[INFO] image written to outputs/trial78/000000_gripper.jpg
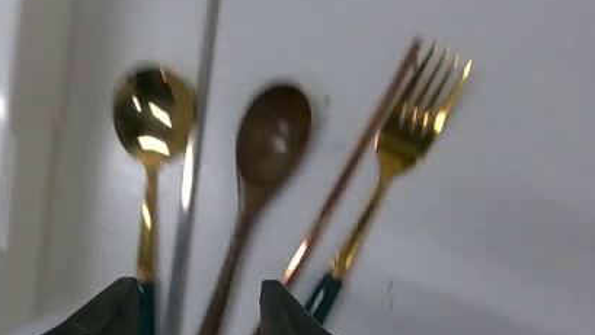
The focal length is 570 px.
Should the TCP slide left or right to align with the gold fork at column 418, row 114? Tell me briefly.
Right, as far as I can tell.
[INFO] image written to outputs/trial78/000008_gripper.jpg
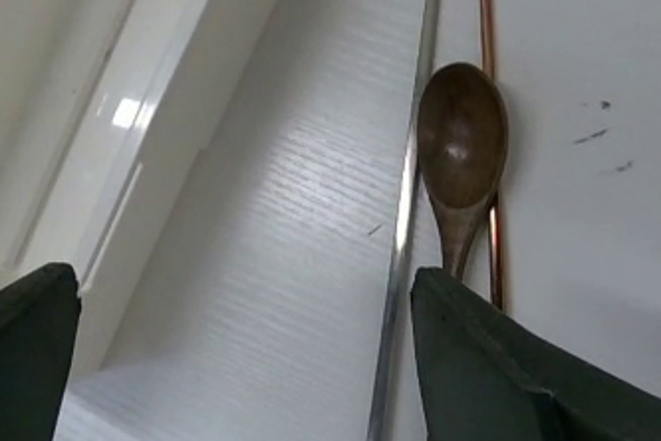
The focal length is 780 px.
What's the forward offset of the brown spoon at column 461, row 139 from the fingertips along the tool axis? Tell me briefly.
The brown spoon at column 461, row 139: 3.8 inches.
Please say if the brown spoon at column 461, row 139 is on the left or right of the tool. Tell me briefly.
Right, I think.
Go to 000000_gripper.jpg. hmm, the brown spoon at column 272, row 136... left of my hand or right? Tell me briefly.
Right.
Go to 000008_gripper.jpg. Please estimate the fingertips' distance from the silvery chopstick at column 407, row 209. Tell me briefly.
5.6 inches away.
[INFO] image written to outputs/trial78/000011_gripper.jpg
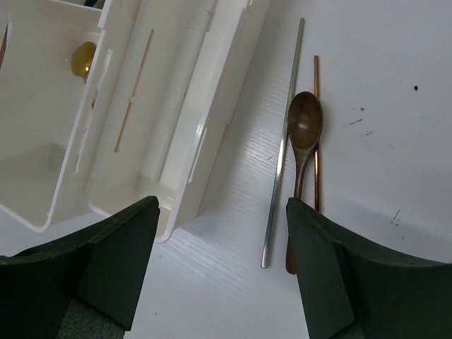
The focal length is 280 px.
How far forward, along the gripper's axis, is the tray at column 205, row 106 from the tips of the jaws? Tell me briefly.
The tray at column 205, row 106: 3.8 inches.
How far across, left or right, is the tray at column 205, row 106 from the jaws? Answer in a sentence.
I'd say 0.6 inches to the left.
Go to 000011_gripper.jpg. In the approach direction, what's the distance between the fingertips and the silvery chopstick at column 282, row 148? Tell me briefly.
The silvery chopstick at column 282, row 148: 3.8 inches.
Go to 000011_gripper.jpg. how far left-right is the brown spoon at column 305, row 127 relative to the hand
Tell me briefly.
Probably 2.7 inches to the right.
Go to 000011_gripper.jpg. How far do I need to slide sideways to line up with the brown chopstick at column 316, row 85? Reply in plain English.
Roughly 3.2 inches to the right for the brown chopstick at column 316, row 85.
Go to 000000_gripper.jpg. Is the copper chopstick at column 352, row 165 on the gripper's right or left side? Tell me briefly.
Easy: right.
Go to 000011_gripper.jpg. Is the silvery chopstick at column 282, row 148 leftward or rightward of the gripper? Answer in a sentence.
It's right for the silvery chopstick at column 282, row 148.
